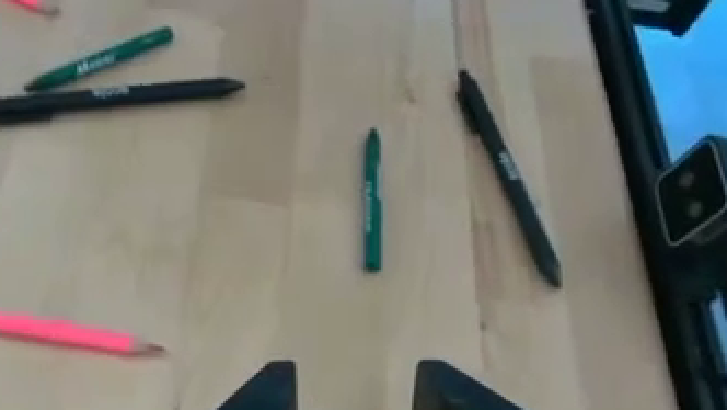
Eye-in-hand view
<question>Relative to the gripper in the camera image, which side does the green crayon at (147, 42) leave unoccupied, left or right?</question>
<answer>right</answer>
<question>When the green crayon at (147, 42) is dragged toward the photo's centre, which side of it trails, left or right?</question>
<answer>left</answer>
